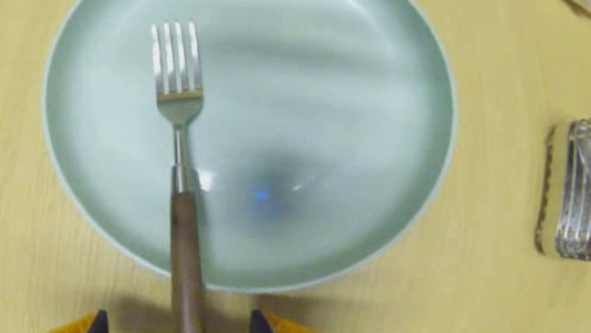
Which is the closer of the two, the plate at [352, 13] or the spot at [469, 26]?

plate at [352, 13]

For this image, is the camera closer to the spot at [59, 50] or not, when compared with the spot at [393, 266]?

Yep

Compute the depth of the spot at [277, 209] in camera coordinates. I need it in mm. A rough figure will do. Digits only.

165

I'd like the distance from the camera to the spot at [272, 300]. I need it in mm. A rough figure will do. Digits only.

165

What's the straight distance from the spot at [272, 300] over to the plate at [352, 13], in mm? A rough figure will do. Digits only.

178

